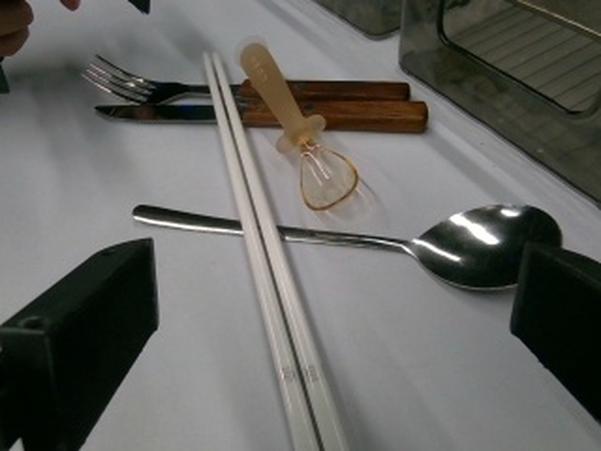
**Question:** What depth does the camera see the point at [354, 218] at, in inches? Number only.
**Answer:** 7.2

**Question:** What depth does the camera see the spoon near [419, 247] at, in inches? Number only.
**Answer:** 6.5

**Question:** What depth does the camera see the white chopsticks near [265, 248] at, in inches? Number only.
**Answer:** 7.1

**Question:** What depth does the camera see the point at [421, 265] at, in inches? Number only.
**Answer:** 6.5

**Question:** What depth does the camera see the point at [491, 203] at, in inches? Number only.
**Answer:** 7.0

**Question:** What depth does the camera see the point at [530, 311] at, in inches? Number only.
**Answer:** 3.4

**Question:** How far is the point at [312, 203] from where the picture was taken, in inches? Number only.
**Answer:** 7.5

